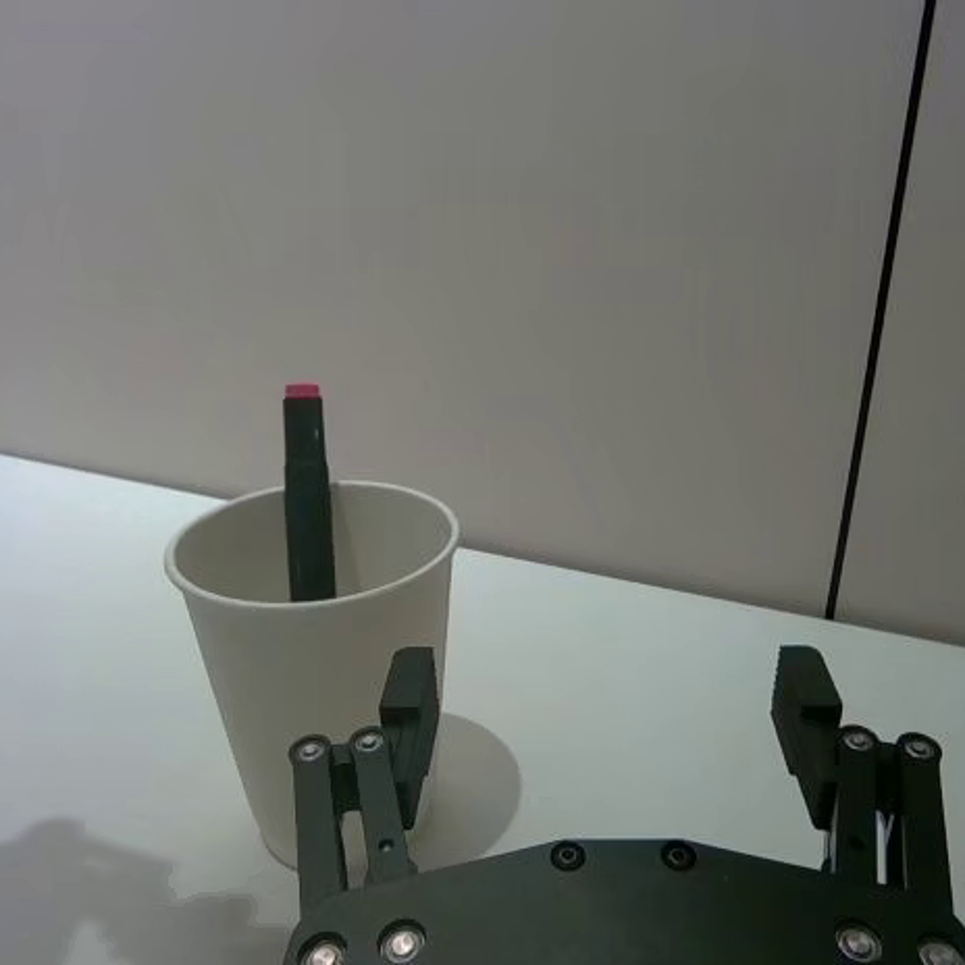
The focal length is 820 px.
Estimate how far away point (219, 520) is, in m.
0.269
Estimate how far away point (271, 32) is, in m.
0.420
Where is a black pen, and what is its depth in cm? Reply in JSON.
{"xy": [308, 514], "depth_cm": 27.7}
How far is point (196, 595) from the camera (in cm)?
22.1
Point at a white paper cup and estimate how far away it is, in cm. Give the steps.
Pixel: (294, 670)
Edges: (216, 700), (445, 618)
Apparent span = sqrt((445 - 216)^2 + (700 - 618)^2) = 243 px
Physical span: about 7.3 cm
Depth = focal length * physical span / apparent span = 820 * 7.3 / 243 = 24.6 cm
